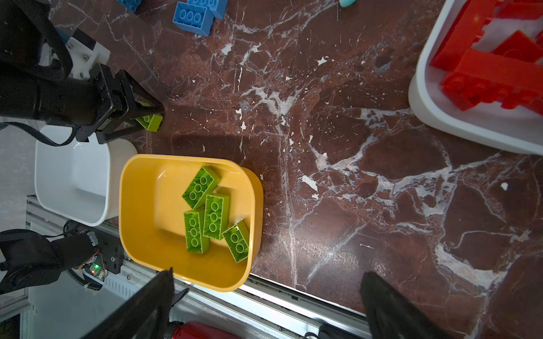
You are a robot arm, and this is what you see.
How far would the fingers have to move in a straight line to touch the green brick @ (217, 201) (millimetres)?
Around 217 mm
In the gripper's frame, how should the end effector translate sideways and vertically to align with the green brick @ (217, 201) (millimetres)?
Left by 69 mm / down by 88 mm
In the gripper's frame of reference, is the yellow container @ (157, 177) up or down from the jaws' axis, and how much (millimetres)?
Down by 85 mm
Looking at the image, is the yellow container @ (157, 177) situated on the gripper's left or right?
Left
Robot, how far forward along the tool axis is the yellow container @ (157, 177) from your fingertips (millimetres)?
Around 258 mm
